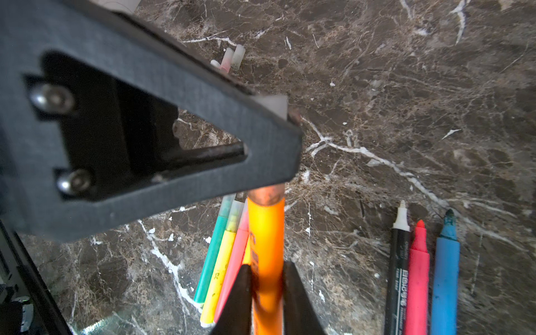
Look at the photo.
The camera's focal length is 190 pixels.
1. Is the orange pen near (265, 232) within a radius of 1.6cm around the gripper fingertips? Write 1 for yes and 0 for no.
0
